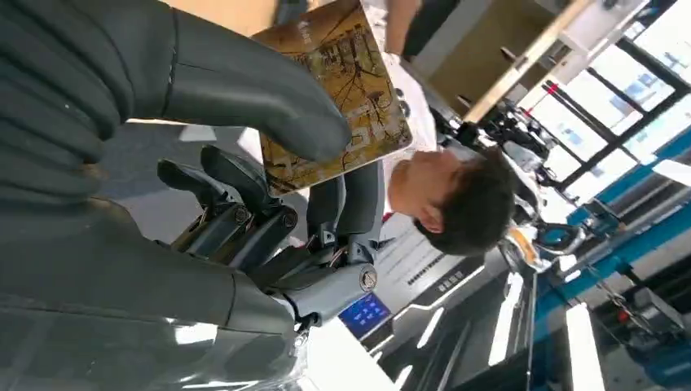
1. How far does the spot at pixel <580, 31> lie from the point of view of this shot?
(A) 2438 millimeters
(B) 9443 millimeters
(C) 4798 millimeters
A
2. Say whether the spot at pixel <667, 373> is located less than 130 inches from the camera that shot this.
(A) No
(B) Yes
B
